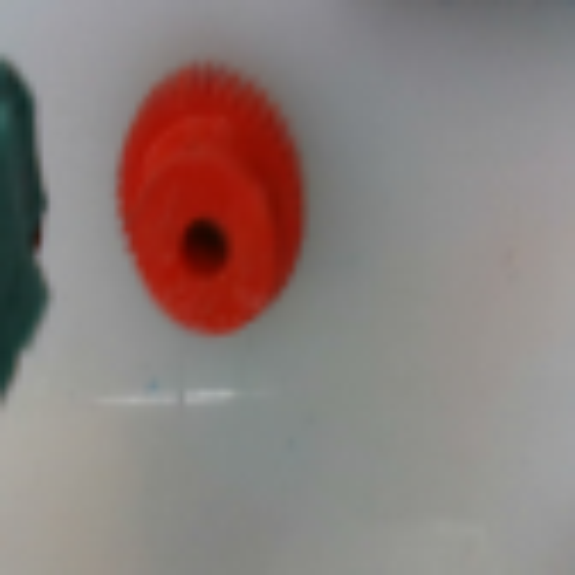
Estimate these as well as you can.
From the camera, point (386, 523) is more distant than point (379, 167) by 7.9 cm.
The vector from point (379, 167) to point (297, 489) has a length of 25.0 cm.
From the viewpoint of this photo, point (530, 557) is 37.2 cm away.
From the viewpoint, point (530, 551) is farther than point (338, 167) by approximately 6.2 cm.
